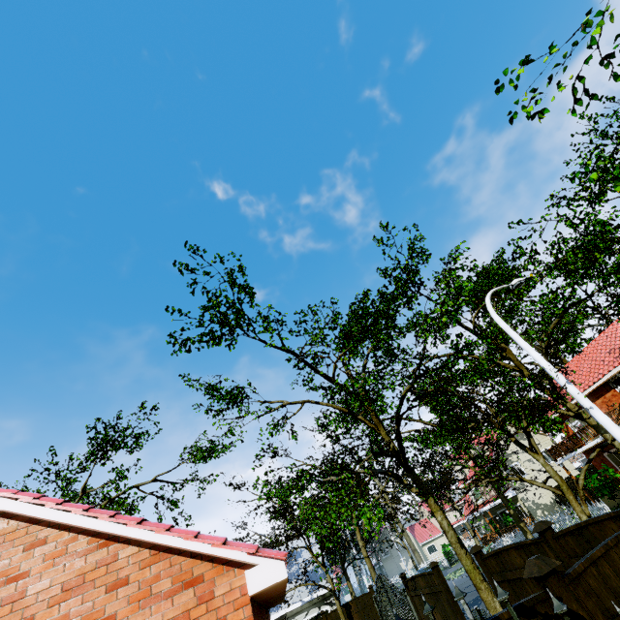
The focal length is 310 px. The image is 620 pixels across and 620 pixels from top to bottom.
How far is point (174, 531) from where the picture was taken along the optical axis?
5188 millimetres

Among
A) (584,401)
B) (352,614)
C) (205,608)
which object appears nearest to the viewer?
(205,608)

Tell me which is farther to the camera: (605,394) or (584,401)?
(605,394)

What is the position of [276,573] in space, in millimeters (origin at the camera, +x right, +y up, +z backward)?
(-520, -4090, -4820)

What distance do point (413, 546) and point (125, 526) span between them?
6988 cm

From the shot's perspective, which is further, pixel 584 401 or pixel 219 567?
pixel 584 401

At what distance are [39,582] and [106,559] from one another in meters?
0.92

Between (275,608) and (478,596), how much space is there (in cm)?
1219

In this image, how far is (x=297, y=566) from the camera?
20.7m

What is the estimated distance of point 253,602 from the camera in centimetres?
535

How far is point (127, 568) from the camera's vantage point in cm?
497

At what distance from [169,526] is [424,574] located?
34.8 ft

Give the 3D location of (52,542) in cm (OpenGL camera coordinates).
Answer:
(-427, -385, -514)

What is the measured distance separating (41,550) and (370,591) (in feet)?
63.1

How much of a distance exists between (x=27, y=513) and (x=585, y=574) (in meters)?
7.80

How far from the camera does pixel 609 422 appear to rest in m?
7.56

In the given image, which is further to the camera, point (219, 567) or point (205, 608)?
point (219, 567)

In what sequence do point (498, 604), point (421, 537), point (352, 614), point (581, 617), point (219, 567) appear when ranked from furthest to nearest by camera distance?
point (421, 537), point (352, 614), point (498, 604), point (219, 567), point (581, 617)

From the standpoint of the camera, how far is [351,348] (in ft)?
51.6

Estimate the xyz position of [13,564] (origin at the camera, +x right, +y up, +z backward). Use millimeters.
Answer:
(-4707, -4031, -4914)

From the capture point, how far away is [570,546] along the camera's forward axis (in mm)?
5609

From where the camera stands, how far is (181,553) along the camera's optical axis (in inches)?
202

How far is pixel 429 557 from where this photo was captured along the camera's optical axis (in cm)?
5562
